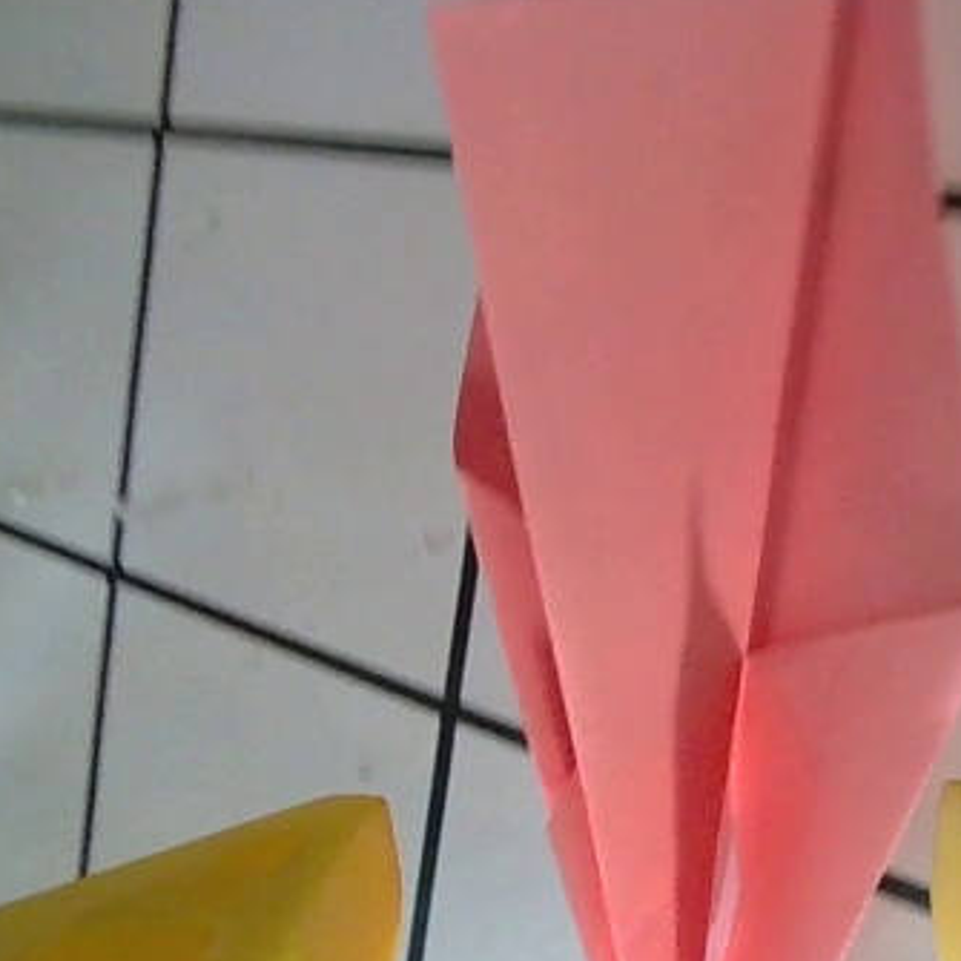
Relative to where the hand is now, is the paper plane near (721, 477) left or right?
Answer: Right
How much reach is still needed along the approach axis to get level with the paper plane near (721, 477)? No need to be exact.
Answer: 3 inches
